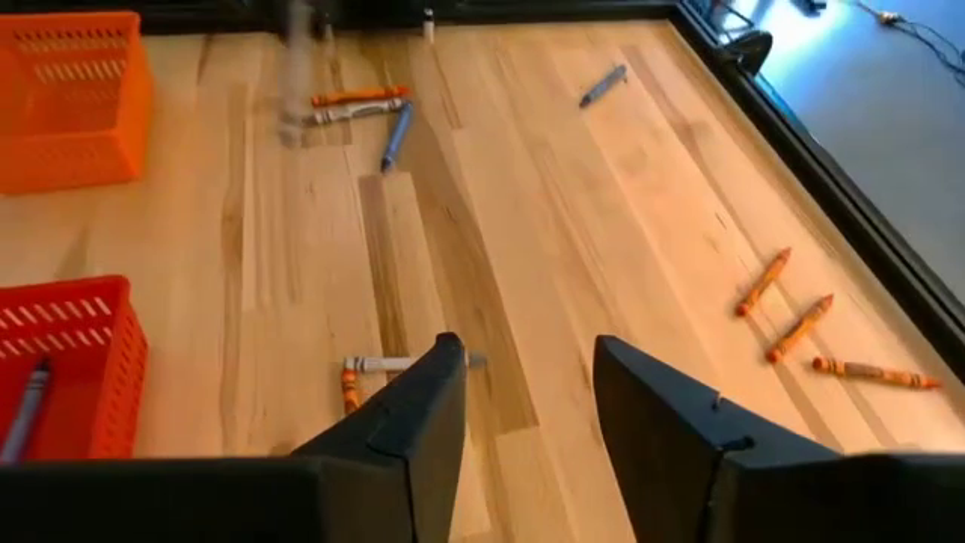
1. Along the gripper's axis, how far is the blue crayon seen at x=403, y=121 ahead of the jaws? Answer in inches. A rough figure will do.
Roughly 14 inches.
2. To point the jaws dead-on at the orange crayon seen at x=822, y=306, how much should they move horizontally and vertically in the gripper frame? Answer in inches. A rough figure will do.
Right 10 inches, down 4 inches.
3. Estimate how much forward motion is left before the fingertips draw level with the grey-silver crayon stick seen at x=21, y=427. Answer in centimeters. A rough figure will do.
Roughly 12 centimeters.
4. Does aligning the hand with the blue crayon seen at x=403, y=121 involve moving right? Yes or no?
No.
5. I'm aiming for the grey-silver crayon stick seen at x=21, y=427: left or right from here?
Left.
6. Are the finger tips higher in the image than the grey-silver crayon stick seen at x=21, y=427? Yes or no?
Yes.
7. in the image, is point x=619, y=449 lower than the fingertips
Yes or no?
Yes.
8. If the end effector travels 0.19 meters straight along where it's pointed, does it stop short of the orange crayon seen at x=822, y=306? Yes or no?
Yes.
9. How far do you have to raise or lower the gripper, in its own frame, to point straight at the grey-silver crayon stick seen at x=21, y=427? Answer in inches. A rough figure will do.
Down 5 inches.
